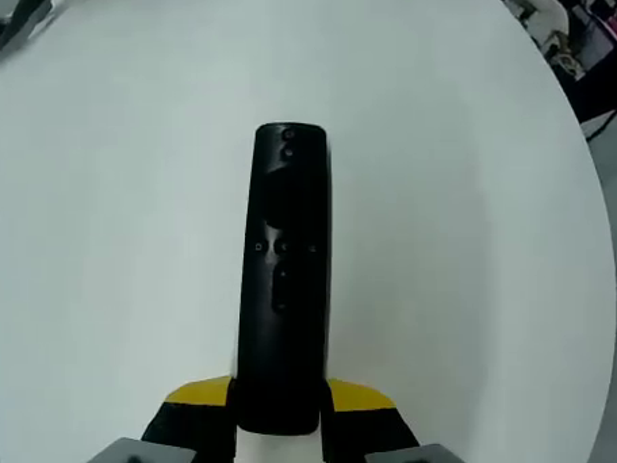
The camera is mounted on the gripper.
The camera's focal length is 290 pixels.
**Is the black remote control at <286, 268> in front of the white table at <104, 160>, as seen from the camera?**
yes

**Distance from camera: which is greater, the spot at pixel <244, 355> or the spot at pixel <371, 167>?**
the spot at pixel <371, 167>

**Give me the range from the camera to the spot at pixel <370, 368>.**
Approximately 12.7 cm.

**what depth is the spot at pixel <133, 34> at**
Roughly 17.9 cm from the viewpoint.

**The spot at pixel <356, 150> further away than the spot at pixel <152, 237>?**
yes

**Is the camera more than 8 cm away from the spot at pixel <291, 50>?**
yes

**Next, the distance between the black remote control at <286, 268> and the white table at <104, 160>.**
Roughly 13.7 cm.

